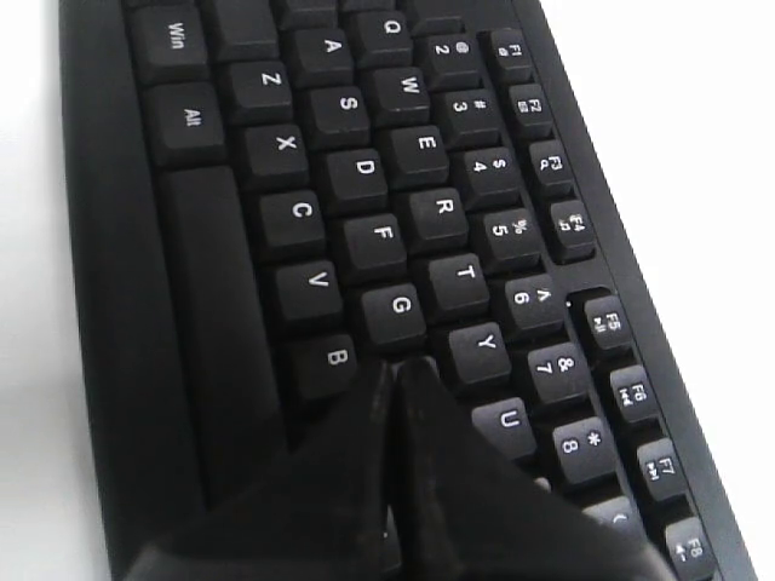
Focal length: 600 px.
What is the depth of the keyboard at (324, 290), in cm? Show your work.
Actual span ≈ 14.7 cm
Edges: (76, 290), (646, 290)
Span in pixels = 646 - 76 = 570 px
Distance = focal length * actual span / span in pixels = 600 * 14.7 / 570 = 15.5 cm
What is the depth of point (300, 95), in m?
0.160
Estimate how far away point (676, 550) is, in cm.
14.4
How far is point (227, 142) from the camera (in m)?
0.151
